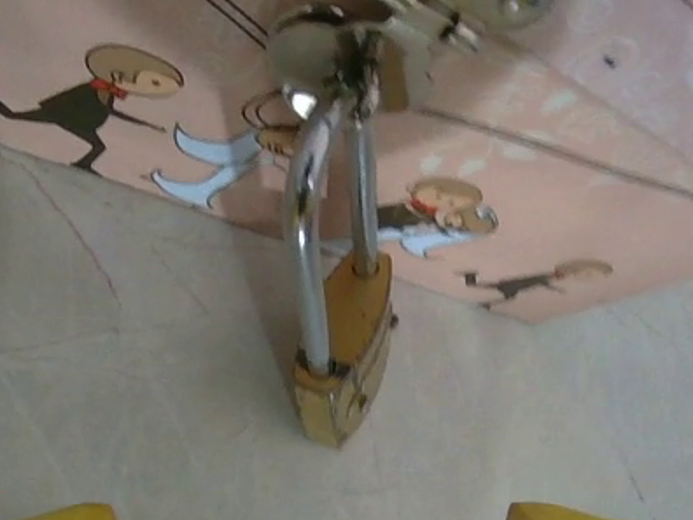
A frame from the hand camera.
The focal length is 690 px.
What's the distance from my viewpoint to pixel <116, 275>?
11.9 cm

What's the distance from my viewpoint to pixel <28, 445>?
10.1 cm

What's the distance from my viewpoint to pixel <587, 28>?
8.5 cm

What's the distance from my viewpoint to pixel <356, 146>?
9.8 cm

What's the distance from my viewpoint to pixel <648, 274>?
15.6 cm

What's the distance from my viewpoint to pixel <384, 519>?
14.0 cm

